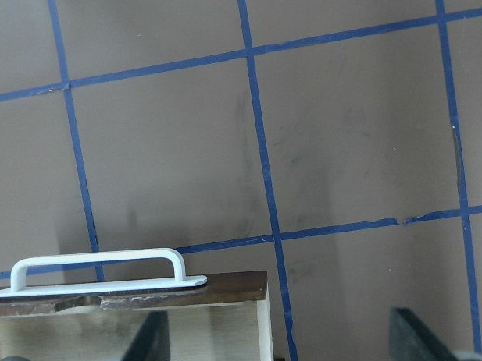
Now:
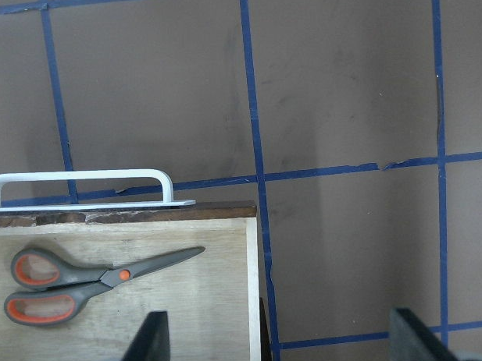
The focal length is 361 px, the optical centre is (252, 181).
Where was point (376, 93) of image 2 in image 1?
[389, 148]
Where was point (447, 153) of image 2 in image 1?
[470, 205]
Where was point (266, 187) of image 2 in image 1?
[283, 246]
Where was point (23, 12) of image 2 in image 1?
[49, 92]
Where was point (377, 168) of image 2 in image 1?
[396, 222]
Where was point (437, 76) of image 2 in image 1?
[452, 126]
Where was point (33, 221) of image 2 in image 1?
[53, 308]
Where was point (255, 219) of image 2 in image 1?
[264, 300]
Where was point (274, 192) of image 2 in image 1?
[291, 250]
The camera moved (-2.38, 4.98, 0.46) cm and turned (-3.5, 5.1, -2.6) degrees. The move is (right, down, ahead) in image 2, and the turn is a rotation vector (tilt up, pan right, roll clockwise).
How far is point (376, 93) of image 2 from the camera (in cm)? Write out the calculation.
In image 1: (389, 148)
Lens distortion: small
Corrected for the turn = (389, 148) rotated by (3.5, -5.1, 2.6) degrees = (356, 132)
Parallax in y = 132 − 93 = 39 px
Pixels from centre = 132 − 181 = -49 px
Depth = (focal length × move down − pixels from centre × move ahead) / parallax = (361 × 4.98 − (-49) × 0.46) / 39 = (1797.78 − (-22.54)) / 39 = 1820.32 / 39 = 46.7 cm
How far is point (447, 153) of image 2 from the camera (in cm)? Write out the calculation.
In image 1: (470, 205)
Lens distortion: small
Corrected for the turn = (470, 205) rotated by (3.5, -5.1, 2.6) degrees = (427, 191)
Parallax in y = 191 − 153 = 38 px
Pixels from centre = 191 − 181 = 10 px
Depth = (focal length × move down − pixels from centre × move ahead) / parallax = (361 × 4.98 − 10 × 0.46) / 38 = (1797.78 − 4.6) / 38 = 1793.18 / 38 = 47.2 cm
